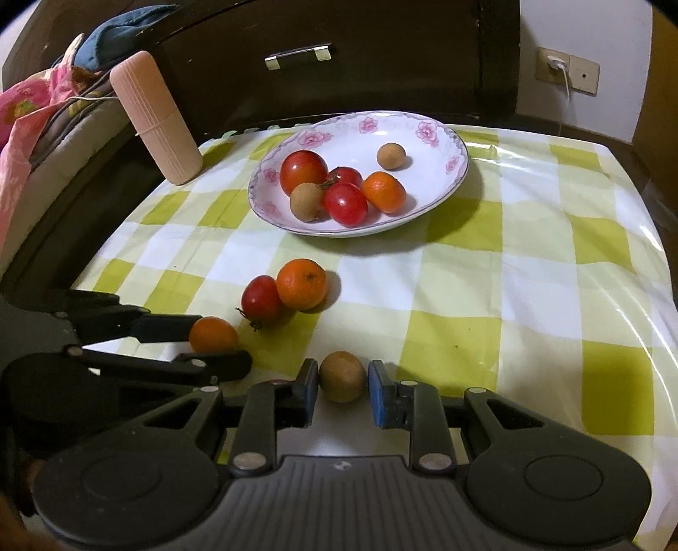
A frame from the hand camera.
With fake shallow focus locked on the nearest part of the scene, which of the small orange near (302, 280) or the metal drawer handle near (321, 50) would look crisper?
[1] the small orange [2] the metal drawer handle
1
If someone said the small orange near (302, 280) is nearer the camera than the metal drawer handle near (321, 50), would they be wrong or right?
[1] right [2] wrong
1
